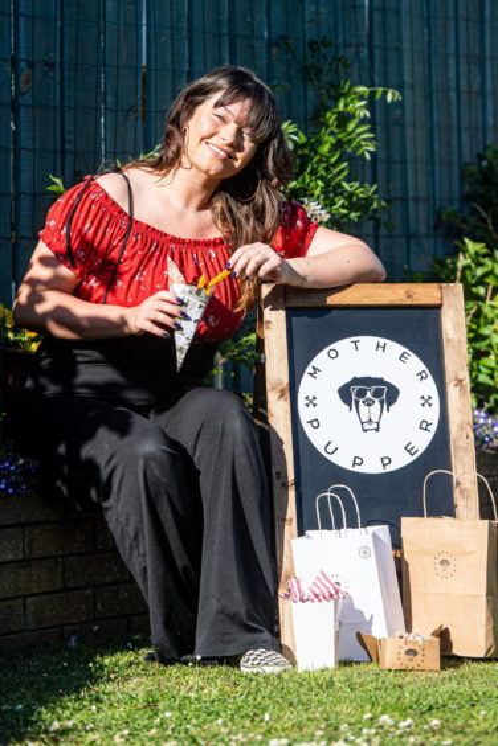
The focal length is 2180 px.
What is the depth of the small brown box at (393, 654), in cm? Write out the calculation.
Opposite edges: (358, 643), (440, 644)
Physical span ≈ 20.9 cm
Span in the image = √((440 − 358)² + (644 − 643)²) = 82 px
Depth = focal length × physical span ÷ span in the image = 2180 × 20.9 ÷ 82 = 555.6 cm
